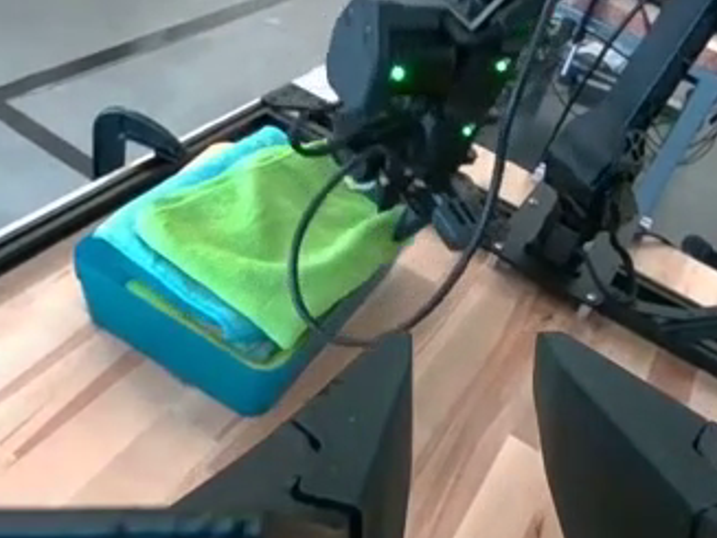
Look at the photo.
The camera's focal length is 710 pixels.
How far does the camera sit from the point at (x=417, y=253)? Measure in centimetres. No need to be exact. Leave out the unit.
73
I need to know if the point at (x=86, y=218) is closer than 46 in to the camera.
yes
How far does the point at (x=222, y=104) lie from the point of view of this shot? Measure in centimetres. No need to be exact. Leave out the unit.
244
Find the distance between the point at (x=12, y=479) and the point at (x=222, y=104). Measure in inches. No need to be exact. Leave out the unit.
82
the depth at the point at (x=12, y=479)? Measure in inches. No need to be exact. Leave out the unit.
19
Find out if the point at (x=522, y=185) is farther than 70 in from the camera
no
